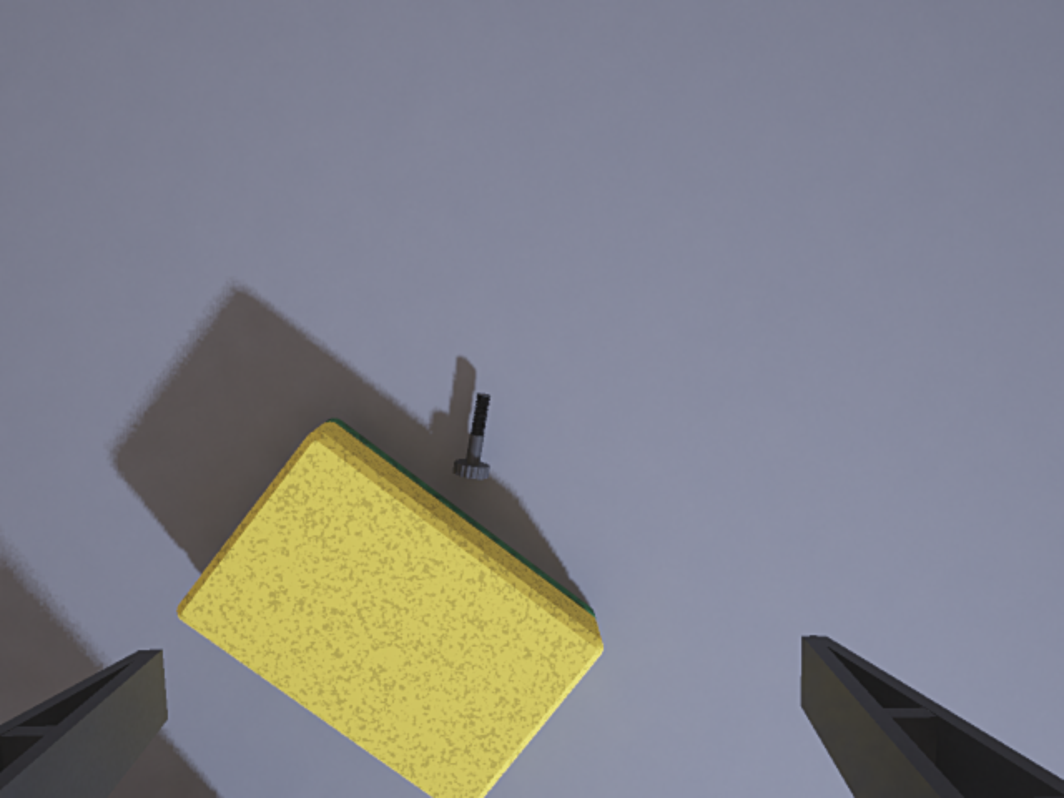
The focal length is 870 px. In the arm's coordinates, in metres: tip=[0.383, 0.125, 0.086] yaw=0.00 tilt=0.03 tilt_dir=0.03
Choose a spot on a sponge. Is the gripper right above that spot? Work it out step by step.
Sponge: at (394, 615)
Spot straight below the gripper: (491, 522)
Gap right in the picture ≈ -0.024 m
Gap up in the picture ≈ -0.016 m
Picture right, in the arm's axes = (cos(yaw), sin(yaw)) = (cos(0.00), sin(0.00)) = (1.000, 0.000)
Picture up, in the arm's axes = (-sin(yaw), cos(yaw)) = (0.000, 1.000)
Move = gap right · picture right + gap up · picture up = -0.024 · (1.000, 0.000) + (-0.016) · (0.000, 1.000) = (-0.024, -0.016) m
Goal = tip + move = (0.383, 0.125) + (-0.024, -0.016) = (0.359, 0.109) m
Length of the move = √((-0.024)² + (-0.016)²) = 0.029 m
Lined up (within 0.02 m)? 0.029 ≥ 0.02, so no
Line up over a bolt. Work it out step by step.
Bolt: at (476, 443)
Spot straight below the gripper: (491, 522)
Gap right in the picture ≈ -0.003 m
Gap up in the picture ≈ 0.023 m
Picture right, in the arm's axes = (cos(yaw), sin(yaw)) = (cos(0.00), sin(0.00)) = (1.000, 0.000)
Picture up, in the arm's axes = (-sin(yaw), cos(yaw)) = (0.000, 1.000)
Move = gap right · picture right + gap up · picture up = -0.003 · (1.000, 0.000) + 0.023 · (0.000, 1.000) = (-0.003, 0.023) m
Goal = tip + move = (0.383, 0.125) + (-0.003, 0.023) = (0.380, 0.148) m
Length of the move = √((-0.003)² + 0.023²) = 0.023 m
Lined up before moving (within 0.02 m)? 0.023 ≥ 0.02, so no
